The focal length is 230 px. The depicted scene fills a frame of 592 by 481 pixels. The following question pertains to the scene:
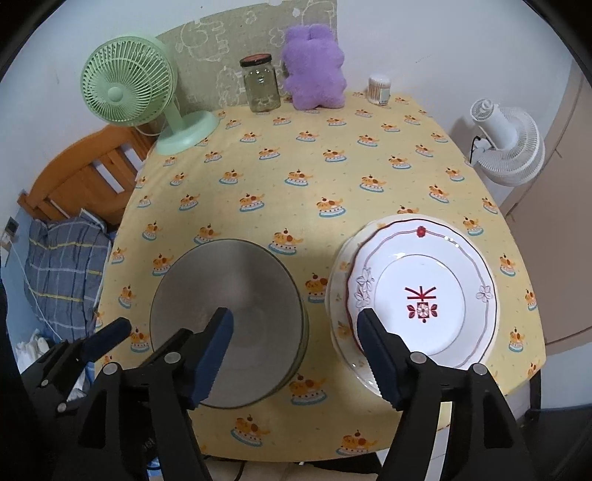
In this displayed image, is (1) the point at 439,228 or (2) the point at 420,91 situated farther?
(2) the point at 420,91

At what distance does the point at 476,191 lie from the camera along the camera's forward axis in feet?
0.998

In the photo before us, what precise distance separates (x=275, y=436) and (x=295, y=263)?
0.205 metres

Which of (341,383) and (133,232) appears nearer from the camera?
(341,383)

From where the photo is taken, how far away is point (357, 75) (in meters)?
0.450

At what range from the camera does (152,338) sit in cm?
15.1

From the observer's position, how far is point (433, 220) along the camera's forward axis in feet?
0.758

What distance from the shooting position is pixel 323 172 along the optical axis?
1.128 feet

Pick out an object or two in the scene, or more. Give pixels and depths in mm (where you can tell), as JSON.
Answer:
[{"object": "bowl", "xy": [256, 296]}, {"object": "red motif", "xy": [417, 295], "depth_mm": 217}, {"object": "larger cream plate", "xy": [339, 295], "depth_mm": 210}]

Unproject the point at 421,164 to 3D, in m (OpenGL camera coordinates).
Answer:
(0.227, 0.160, -0.339)

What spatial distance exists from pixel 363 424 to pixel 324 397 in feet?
0.179

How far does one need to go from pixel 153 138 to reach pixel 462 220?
0.784 m

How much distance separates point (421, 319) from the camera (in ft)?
0.669

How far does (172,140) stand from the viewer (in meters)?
0.428

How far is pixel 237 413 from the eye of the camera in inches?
7.87

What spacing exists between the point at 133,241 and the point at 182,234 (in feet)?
0.361

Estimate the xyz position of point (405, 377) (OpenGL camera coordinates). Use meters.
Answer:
(0.039, -0.043, -0.065)

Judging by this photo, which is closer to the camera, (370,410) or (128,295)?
(370,410)
